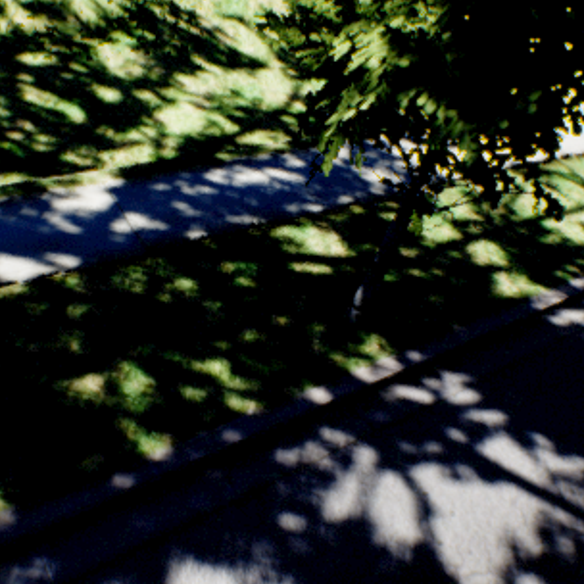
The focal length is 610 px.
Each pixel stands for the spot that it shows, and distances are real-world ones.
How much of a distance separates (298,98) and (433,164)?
5074 mm

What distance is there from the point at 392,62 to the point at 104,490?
3.23 meters

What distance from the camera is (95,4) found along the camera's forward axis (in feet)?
28.9

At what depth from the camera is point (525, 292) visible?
6930mm

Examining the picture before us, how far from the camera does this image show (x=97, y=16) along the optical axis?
28.7 ft

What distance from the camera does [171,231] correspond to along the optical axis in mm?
6086

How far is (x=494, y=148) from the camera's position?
169 inches

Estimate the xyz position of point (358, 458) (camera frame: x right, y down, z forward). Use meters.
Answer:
(0.50, 1.30, 4.96)

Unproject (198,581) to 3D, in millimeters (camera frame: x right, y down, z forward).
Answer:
(-618, 1850, 3949)

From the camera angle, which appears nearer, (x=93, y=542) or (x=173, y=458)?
(x=93, y=542)

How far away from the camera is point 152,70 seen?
8.39m

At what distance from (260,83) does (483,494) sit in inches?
255

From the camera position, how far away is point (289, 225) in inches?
262

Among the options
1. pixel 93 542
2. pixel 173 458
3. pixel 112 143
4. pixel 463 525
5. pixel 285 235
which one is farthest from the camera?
pixel 112 143

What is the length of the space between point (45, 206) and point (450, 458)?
437 cm

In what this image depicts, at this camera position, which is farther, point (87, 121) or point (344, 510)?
point (87, 121)

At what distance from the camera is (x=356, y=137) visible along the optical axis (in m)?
3.97

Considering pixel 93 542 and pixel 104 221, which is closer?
pixel 93 542

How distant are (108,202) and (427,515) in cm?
412

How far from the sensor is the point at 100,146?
693cm

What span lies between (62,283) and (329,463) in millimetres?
2712

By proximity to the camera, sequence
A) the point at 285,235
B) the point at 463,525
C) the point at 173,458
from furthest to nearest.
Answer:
the point at 285,235 > the point at 463,525 > the point at 173,458

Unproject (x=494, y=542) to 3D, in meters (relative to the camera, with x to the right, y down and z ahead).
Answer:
(1.48, 1.85, 4.78)
